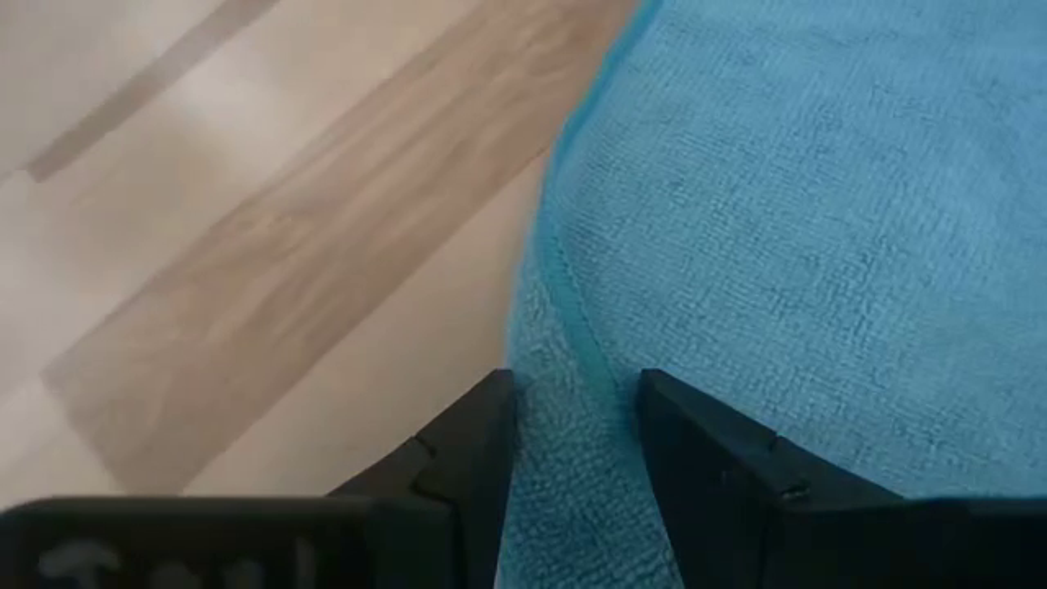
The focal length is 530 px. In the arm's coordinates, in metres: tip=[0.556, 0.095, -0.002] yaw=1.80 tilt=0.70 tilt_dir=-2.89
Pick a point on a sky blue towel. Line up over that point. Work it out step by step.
Sky blue towel: at (787, 252)
Where the gripper would land: (576, 388)
Offset right in the picture ≈ 0.048 m
Offset up in the picture ≈ 0.030 m
Picture right, in the arm's axes = (cos(yaw), sin(yaw)) = (cos(1.80), sin(1.80)) = (-0.227, 0.974)
Picture up, in the arm's axes = (-sin(yaw), cos(yaw)) = (-0.974, -0.227)
Move = offset right × picture right + offset up × picture up = 0.048 × (-0.227, 0.974) + 0.030 × (-0.974, -0.227) = (-0.040, 0.040) m
Target = tip + move = (0.556, 0.095) + (-0.040, 0.040) = (0.516, 0.135) m
Length of the move = √((-0.040)² + 0.040²) = 0.057 m
Lined up already (within 0.02 m)? 0.057 ≥ 0.02, so no
